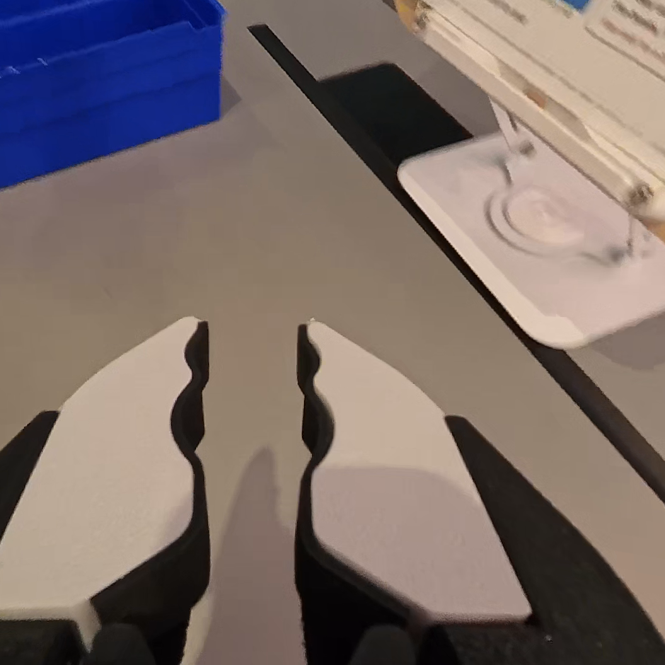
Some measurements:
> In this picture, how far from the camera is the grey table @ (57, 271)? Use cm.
It's roughly 40 cm from the lens.
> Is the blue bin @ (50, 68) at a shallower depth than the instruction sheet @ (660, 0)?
Nope
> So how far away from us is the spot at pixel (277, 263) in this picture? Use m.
I'd say 0.43 m.
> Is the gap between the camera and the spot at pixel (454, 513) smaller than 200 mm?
Yep
